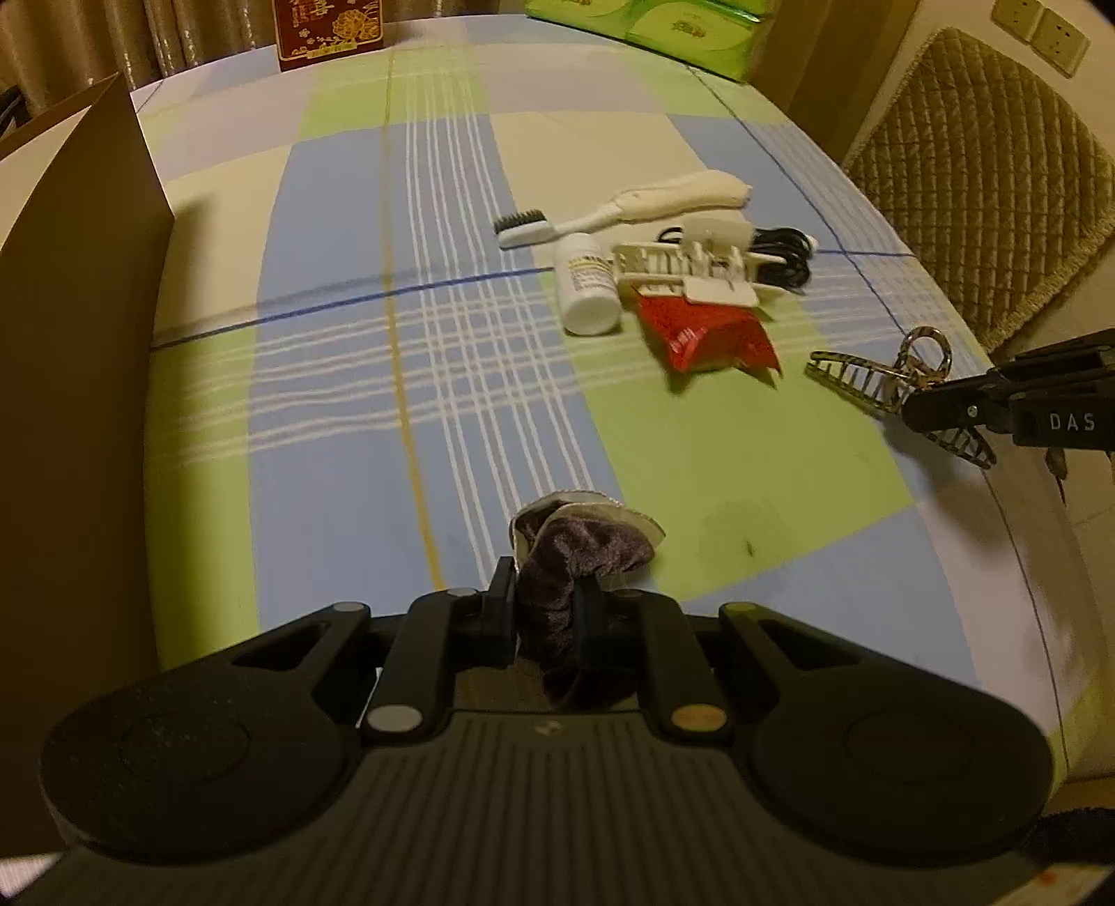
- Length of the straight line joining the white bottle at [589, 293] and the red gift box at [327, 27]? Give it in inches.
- The distance separating the white bottle at [589, 293] and the red gift box at [327, 27] is roughly 16.3 inches.
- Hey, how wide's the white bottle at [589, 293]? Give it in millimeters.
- From the image, the width of the white bottle at [589, 293] is estimated at 26 millimeters.
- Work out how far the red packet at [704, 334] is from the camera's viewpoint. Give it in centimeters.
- Measured from the camera, the red packet at [704, 334] is 21.1 centimeters away.
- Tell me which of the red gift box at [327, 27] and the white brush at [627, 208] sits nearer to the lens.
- Between the red gift box at [327, 27] and the white brush at [627, 208], the one that comes first in depth is the white brush.
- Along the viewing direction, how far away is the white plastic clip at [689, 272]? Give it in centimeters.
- The camera sees the white plastic clip at [689, 272] at a depth of 22.1 centimeters.
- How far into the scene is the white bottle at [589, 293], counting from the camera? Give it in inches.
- The estimated depth of the white bottle at [589, 293] from the camera is 8.5 inches.
